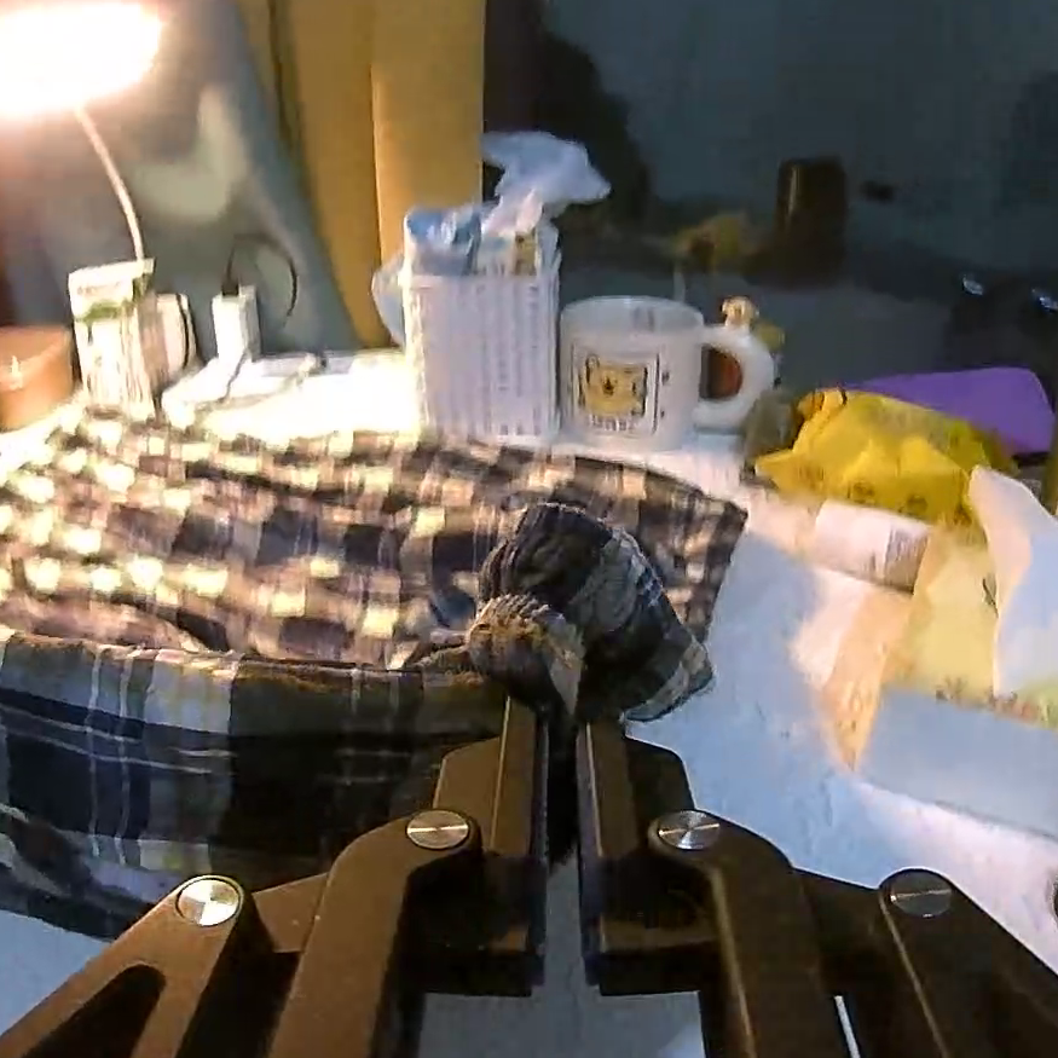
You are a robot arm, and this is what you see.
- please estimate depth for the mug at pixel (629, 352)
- 18.1 inches
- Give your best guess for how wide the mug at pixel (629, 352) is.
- 5.7 inches
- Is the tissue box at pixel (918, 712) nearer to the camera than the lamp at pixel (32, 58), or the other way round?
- The tissue box
